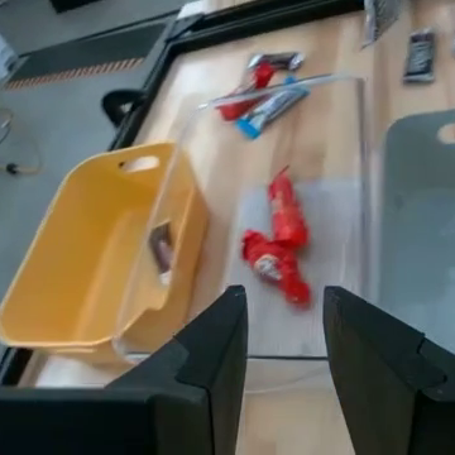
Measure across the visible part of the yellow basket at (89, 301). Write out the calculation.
Real span ≈ 15.2 cm
Opposite edges: (38, 232), (194, 267)
Span in the image = sqrt((194 - 38)^2 + (267 - 232)^2) = 160 px
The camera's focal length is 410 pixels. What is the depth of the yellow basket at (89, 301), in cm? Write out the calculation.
Depth = focal length * real span / span in the image = 410 * 15.2 / 160 = 39.0 cm
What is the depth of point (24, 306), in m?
0.353
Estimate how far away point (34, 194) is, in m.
2.294
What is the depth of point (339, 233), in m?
0.360
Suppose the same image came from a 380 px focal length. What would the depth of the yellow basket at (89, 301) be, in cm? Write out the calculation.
Depth = focal length * real span / span in the image = 380 * 15.2 / 160 = 36.1 cm
